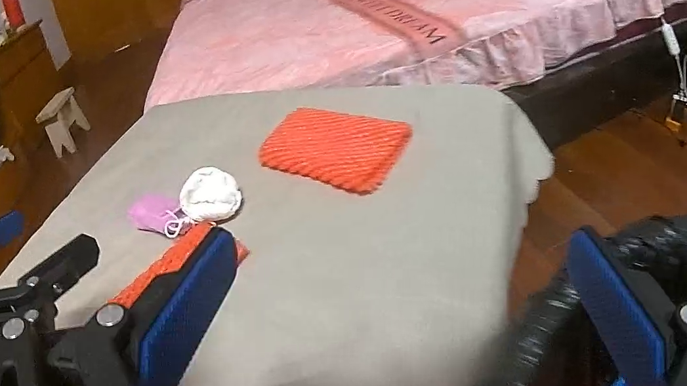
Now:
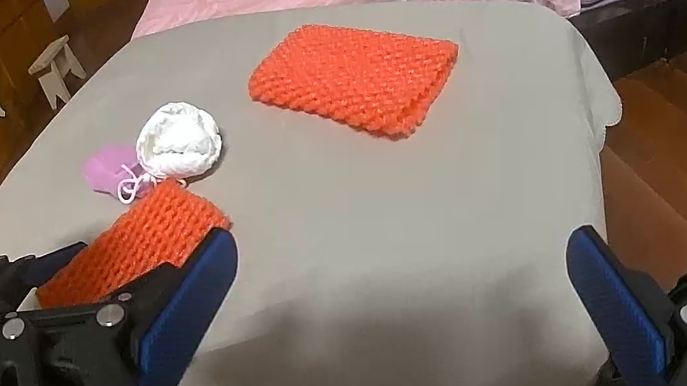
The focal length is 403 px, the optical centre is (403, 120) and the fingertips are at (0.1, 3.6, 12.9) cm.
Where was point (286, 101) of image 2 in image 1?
[286, 167]
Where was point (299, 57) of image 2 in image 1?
[295, 134]
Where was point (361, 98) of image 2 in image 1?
[339, 166]
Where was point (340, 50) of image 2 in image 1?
[325, 129]
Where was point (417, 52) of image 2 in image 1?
[380, 131]
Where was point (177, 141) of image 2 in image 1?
[209, 195]
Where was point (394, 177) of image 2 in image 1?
[361, 221]
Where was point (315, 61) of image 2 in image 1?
[307, 138]
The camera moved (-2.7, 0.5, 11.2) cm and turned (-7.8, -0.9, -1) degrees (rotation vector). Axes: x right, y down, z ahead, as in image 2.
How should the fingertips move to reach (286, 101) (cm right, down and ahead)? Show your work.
Match in image 1: (286, 167)
Lens distortion: small
Without the rotation = (286, 167) rotated by (7.8, 0.9, 1) degrees = (293, 110)
Parallax in y = 110 - 101 = 9 px, too small to triangulate
Depth ≈ 28.5 cm
Right of the camera ≈ -8.5 cm
Down from the camera ≈ -1.4 cm
From the fingertips = (right, down, depth) - fingertips = (-8.5, -1.4, 28.5) - (0.1, 3.6, 12.9) = (-8.6, -5.0, 15.6) cm
Between the fingers? no
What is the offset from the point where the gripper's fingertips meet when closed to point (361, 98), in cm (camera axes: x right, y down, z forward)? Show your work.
Match in image 1: (339, 166)
Lens distortion: too large to triangulate
Depth ≈ 26.0 cm
Right of the camera = (x - centre x) · depth / focal length = (361 - 403) · 26.0 / 403 = -2.7 cm
Down from the camera = (y - centre y) · depth / focal length = (98 - 120) · 26.0 / 403 = -1.4 cm
From the fingertips = (right, down, depth) - fingertips = (-2.7, -1.4, 26.0) - (0.1, 3.6, 12.9) = (-2.8, -5.0, 13.1) cm
Between the fingers? no
